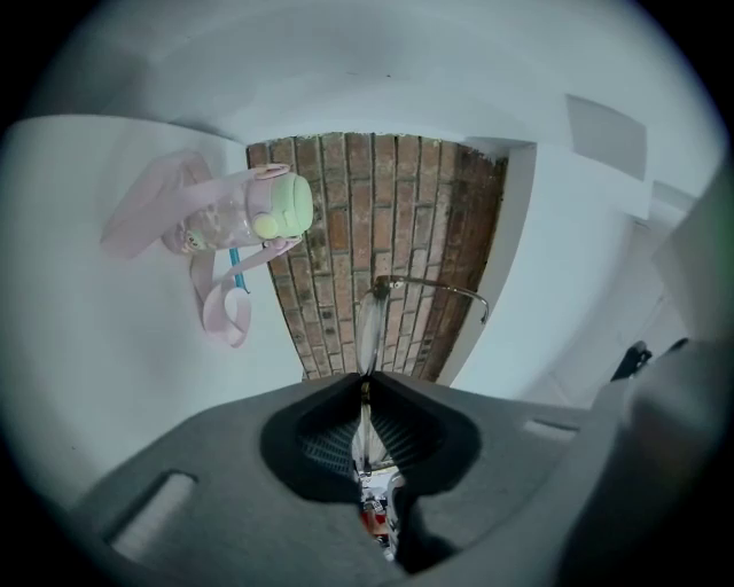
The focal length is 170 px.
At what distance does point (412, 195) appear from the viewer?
420mm

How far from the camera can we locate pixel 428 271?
1.818ft

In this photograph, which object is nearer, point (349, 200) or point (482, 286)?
point (349, 200)

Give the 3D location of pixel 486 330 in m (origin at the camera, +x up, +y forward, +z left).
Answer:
(-0.141, 0.548, -0.438)

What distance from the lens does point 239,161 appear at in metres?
0.28

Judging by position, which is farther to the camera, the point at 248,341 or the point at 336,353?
the point at 336,353

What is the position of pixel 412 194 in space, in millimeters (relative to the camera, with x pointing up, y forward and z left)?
(261, 418, -123)

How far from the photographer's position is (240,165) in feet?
0.96

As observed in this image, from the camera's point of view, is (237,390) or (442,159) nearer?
(237,390)

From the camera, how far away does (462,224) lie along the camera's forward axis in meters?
0.48

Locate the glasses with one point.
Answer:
(369, 327)

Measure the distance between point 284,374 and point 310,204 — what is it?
1.787ft

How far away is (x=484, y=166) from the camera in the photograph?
15.37 inches

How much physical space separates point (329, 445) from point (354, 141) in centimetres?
50.9

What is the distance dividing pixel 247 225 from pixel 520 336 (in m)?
0.95

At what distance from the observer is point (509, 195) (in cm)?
36.5

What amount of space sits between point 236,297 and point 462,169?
640mm

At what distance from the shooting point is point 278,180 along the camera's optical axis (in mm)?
137
